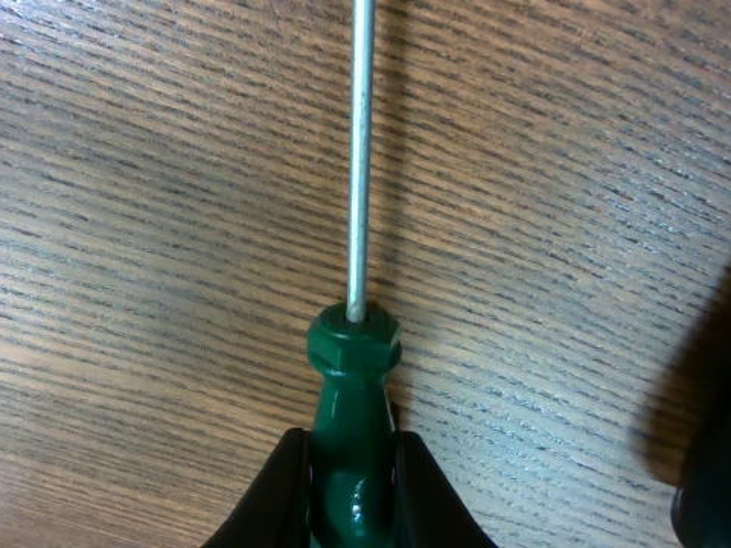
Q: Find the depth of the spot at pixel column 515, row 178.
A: 7.9 centimetres.
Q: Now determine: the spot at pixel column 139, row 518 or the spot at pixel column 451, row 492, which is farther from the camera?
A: The spot at pixel column 139, row 518.
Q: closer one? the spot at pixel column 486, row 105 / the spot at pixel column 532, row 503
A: The spot at pixel column 486, row 105.
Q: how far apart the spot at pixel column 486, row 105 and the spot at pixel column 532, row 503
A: 8.5 centimetres.
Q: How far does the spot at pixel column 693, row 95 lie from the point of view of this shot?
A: 7.4 centimetres.
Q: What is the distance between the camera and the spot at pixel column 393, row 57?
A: 7.2 centimetres.
